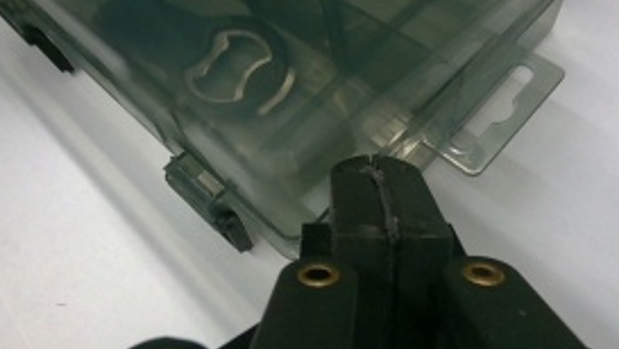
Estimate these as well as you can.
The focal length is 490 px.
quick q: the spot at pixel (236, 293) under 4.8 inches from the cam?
No
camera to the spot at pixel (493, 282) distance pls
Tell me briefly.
From the viewpoint of this photo, the spot at pixel (493, 282) is 6.8 centimetres away.
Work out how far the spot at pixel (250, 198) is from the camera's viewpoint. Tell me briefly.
Relative to the camera, the spot at pixel (250, 198) sits at a depth of 12.3 centimetres.
